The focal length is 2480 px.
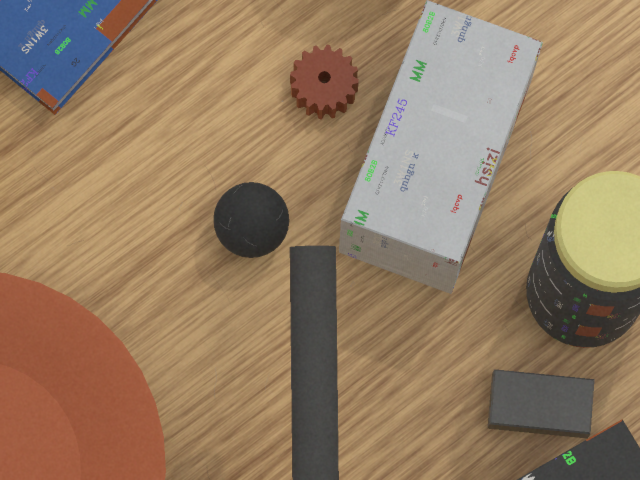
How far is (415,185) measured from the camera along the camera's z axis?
1251 mm

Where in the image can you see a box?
(438, 146)

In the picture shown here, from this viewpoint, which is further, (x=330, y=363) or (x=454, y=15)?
(x=454, y=15)

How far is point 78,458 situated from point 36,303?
83 millimetres

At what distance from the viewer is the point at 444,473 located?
128.9 cm

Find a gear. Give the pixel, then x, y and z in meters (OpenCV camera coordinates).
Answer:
(319, 72), at (0.000, -0.089, 1.322)

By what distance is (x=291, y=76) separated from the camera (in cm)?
132.3

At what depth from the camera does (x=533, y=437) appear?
50.95 inches

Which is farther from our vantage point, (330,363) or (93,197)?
(93,197)

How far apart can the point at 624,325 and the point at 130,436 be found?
259 mm

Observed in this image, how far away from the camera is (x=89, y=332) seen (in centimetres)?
128.8

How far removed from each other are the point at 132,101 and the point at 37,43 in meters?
0.059

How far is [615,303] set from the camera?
1.194 meters

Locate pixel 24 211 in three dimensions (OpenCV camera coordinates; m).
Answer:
(-0.157, -0.015, 1.321)

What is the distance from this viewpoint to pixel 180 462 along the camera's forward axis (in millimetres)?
1290

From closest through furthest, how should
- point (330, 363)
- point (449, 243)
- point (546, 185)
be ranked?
point (330, 363)
point (449, 243)
point (546, 185)

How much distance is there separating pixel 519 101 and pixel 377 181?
0.084 m

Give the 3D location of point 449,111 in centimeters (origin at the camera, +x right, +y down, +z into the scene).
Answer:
(6.6, -6.5, 126.1)

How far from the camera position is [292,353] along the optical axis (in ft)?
3.846
